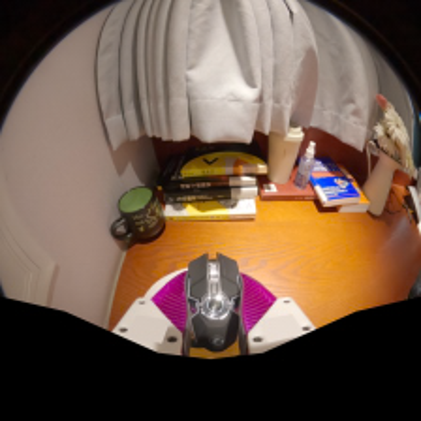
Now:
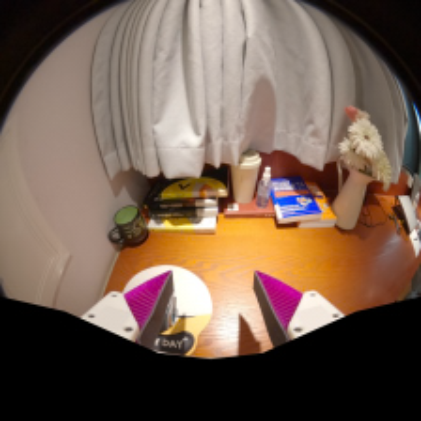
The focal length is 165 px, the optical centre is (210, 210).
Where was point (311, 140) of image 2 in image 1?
[352, 119]
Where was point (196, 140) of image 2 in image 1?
[250, 92]
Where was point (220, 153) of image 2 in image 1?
[271, 117]
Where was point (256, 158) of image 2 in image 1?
[299, 131]
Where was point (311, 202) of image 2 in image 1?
[348, 184]
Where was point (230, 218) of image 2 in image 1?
[267, 201]
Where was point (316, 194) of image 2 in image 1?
[348, 177]
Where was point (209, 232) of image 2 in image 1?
[248, 217]
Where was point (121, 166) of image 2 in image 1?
[128, 133]
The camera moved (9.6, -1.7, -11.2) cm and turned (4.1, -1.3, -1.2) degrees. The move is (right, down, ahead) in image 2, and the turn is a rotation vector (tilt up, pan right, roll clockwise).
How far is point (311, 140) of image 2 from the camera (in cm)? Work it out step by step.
Match in image 1: (352, 119)
Lens distortion: too large to triangulate
Estimated depth ≈ 35.0 cm
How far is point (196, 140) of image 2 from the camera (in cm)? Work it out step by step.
Match in image 1: (250, 92)
Lens distortion: too large to triangulate
Estimated depth ≈ 31.3 cm
